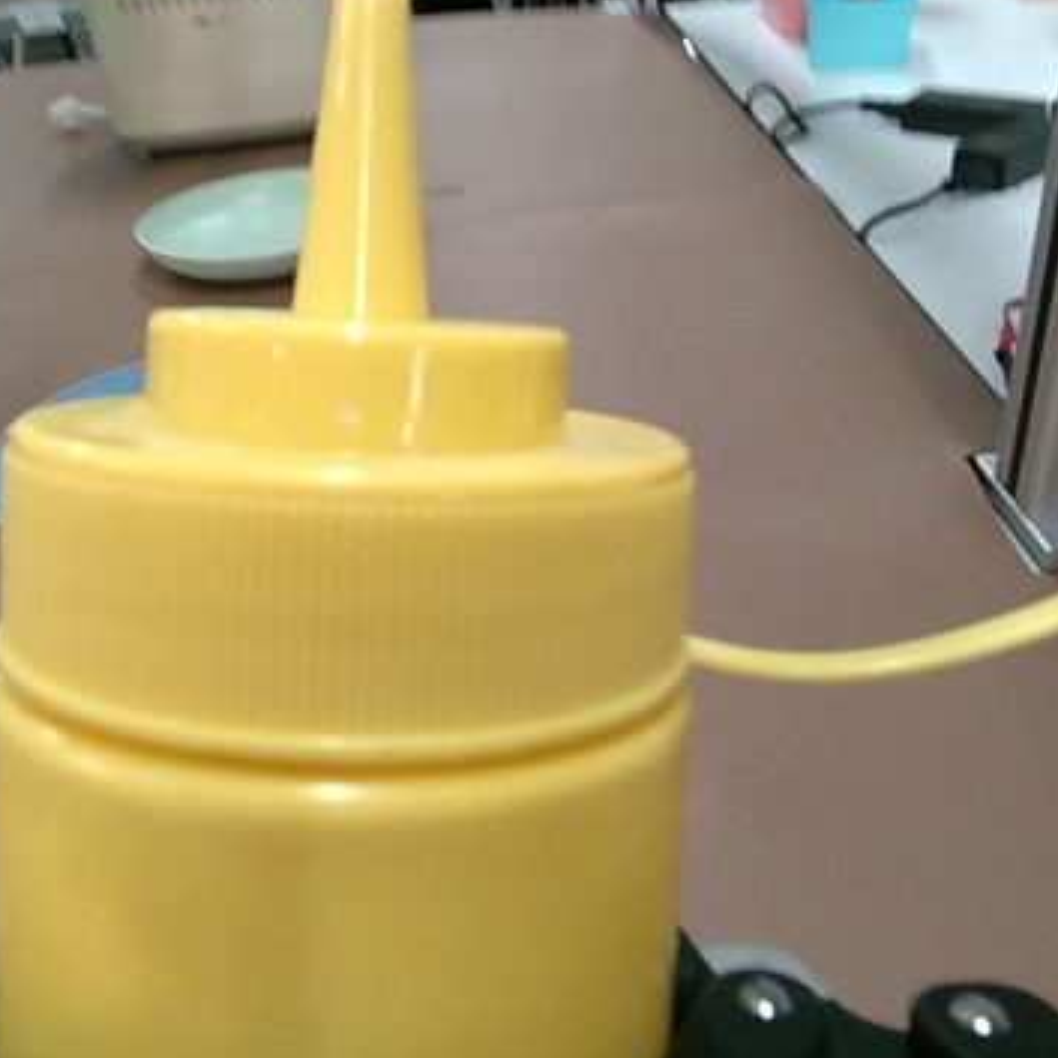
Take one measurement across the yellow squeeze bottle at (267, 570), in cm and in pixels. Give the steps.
True size ≈ 4.9 cm
Endpoints: (4, 570), (684, 570)
Apparent size = 684 - 4 = 680 px
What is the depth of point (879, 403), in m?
0.61
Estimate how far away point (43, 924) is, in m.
0.08
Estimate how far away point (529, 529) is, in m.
0.08
